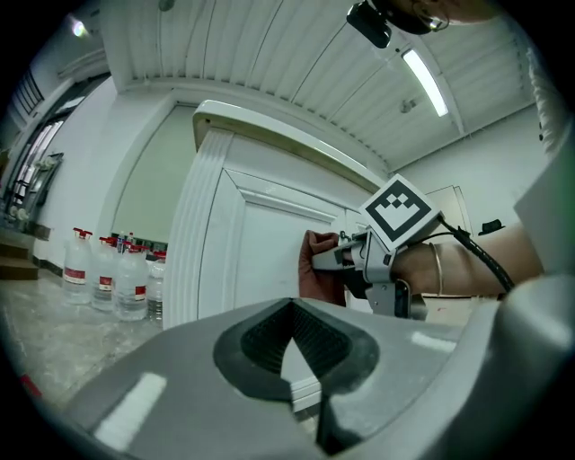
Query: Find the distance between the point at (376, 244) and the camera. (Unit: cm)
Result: about 13 cm
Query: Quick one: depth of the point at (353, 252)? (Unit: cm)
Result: about 16 cm
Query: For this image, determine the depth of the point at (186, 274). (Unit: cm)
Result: about 15 cm
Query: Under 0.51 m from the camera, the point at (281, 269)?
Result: yes
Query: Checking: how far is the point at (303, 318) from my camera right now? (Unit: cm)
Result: about 9 cm
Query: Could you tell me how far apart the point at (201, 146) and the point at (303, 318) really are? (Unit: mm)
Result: about 288 mm
